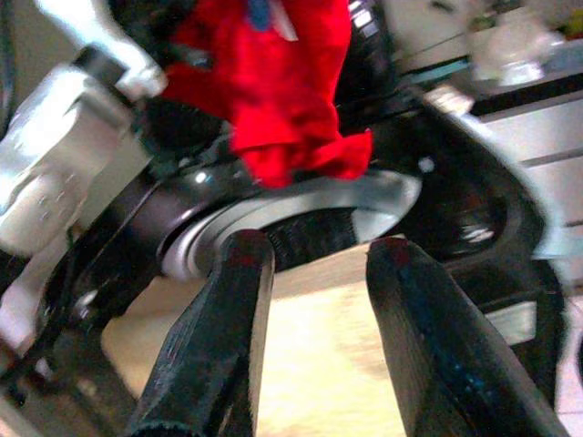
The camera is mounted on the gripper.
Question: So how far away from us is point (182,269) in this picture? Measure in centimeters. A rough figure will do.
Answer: 64 centimeters

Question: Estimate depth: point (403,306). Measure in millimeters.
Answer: 71 millimeters

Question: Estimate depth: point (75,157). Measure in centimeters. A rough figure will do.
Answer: 23 centimeters

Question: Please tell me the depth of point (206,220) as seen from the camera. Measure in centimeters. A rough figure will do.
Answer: 67 centimeters

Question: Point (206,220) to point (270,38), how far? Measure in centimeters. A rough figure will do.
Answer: 43 centimeters

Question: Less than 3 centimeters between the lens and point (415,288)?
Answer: no

